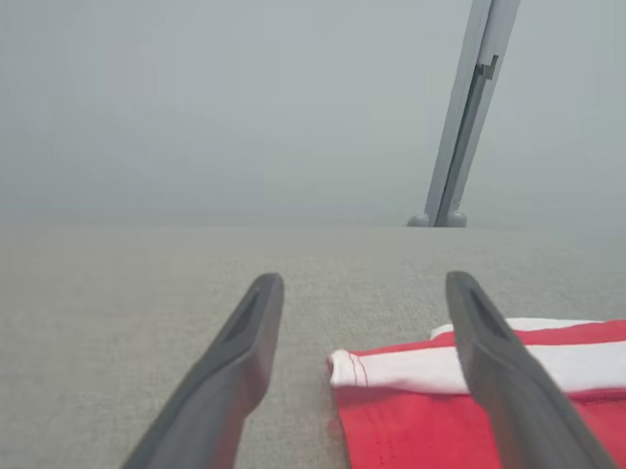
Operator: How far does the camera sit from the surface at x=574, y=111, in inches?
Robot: 25.4 inches
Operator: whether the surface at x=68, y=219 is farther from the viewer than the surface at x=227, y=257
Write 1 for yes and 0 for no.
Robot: 1
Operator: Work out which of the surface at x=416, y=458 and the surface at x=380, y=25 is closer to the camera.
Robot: the surface at x=416, y=458
